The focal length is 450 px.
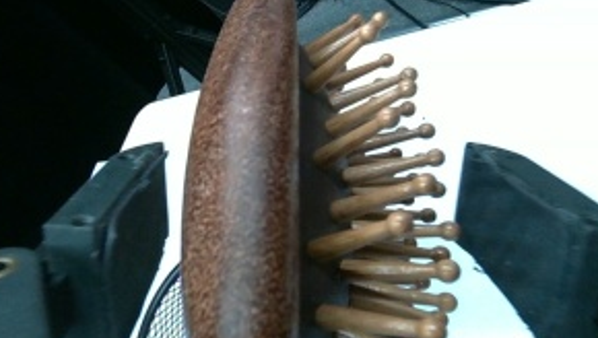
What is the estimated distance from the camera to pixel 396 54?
14.29 inches

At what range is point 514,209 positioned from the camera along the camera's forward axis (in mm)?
83

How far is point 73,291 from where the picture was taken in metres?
0.069

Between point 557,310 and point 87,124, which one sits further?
point 87,124

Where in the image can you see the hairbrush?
[244,207]

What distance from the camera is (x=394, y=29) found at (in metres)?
1.312

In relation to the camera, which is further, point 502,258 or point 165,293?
point 165,293

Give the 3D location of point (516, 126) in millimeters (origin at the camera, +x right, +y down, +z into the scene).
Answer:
(120, -24, 254)

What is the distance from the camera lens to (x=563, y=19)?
0.960 feet

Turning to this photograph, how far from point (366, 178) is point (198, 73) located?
1.547 metres

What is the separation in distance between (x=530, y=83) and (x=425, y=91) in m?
0.069

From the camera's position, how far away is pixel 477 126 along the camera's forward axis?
268mm

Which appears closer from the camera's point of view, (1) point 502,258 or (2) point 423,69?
(1) point 502,258

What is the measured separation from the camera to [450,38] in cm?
33.9

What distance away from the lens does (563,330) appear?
2.89 inches

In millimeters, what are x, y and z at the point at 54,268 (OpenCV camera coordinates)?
(-38, 15, 68)

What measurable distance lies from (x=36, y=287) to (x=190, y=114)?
455 millimetres

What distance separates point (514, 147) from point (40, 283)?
24.4 cm
